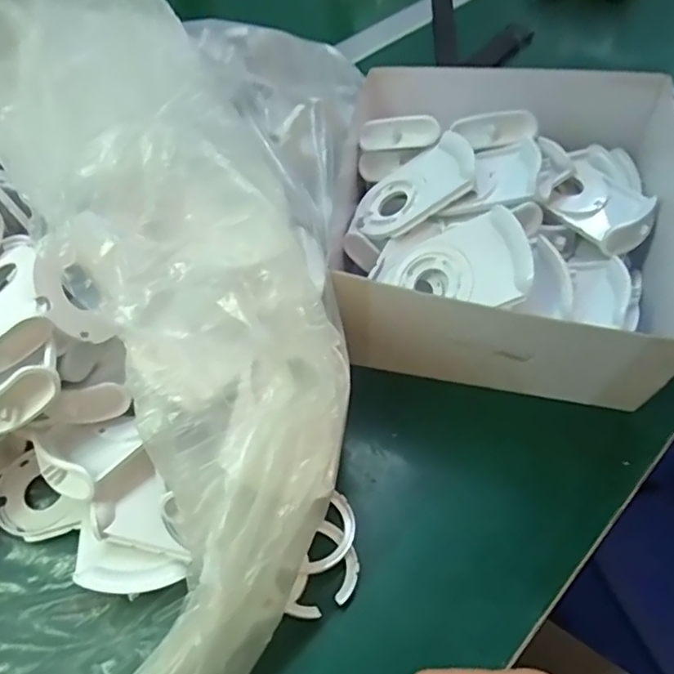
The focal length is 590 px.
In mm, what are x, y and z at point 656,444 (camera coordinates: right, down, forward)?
(196, 66, 362)

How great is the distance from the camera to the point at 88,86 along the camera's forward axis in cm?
32.0

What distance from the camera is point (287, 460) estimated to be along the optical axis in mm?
263

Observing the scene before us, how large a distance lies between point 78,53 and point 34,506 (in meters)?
0.260

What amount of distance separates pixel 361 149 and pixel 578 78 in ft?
0.515

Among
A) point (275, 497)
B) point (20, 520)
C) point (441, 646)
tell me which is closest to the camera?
point (275, 497)

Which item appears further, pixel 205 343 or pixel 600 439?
pixel 600 439

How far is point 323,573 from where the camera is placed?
310 millimetres

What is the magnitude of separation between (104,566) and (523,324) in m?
0.246

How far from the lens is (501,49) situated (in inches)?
25.56

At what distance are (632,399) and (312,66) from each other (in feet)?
1.114

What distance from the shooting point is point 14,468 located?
0.342 meters

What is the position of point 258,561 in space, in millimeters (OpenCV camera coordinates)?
(-34, 96, 252)

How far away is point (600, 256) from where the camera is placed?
37.2cm

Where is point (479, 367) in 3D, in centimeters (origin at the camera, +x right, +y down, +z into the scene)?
(8.7, 1.8, 35.9)

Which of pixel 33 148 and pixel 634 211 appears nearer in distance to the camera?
pixel 33 148

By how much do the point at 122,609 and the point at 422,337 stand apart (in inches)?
8.55

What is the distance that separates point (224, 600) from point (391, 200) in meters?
0.266

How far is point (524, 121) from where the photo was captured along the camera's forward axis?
396 millimetres

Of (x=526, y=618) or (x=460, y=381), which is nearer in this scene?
(x=526, y=618)

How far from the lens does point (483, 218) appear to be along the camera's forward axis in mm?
339

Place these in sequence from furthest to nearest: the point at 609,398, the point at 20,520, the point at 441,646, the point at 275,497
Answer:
the point at 609,398
the point at 20,520
the point at 441,646
the point at 275,497

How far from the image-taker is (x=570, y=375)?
1.135 ft
